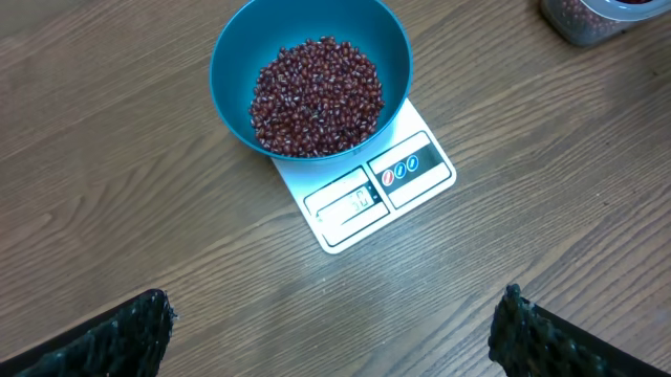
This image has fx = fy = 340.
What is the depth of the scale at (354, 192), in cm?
34.2
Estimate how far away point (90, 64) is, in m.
0.415
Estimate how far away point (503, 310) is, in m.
0.092
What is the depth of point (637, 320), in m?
0.309
